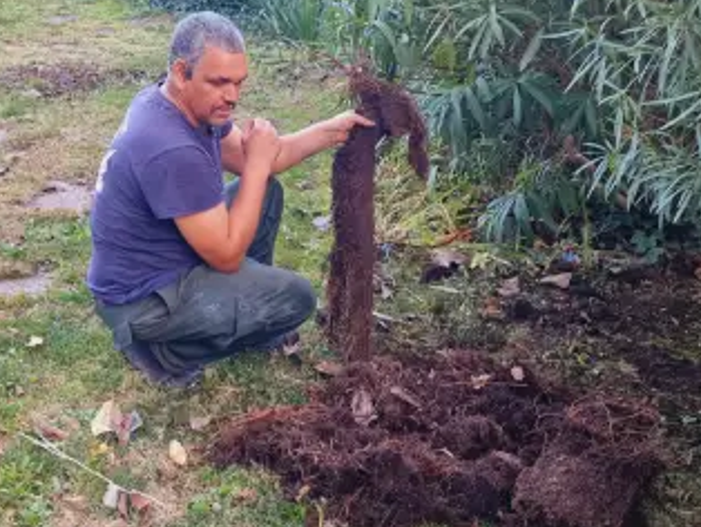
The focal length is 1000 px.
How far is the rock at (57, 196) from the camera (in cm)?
493.8
